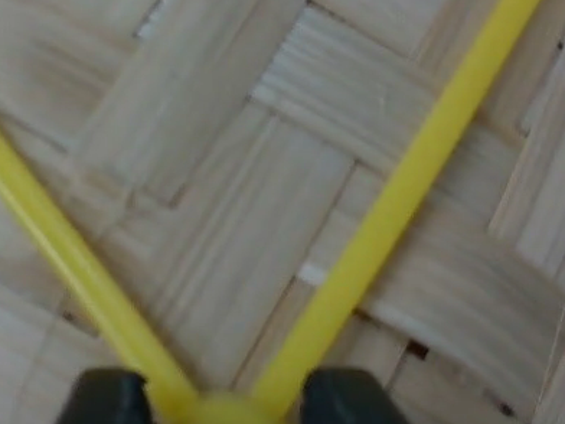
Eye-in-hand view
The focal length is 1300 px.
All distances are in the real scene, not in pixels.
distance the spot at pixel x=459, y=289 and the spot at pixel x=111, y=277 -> 0.032 meters.
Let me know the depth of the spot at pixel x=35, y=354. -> 0.113 meters.
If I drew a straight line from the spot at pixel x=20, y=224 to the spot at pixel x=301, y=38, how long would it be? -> 0.032 meters.
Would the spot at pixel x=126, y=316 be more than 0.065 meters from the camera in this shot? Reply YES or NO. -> YES.
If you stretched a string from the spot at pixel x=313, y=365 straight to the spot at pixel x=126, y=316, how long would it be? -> 0.017 meters.
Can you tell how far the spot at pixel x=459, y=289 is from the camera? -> 0.123 meters.
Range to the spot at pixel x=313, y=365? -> 0.117 meters.
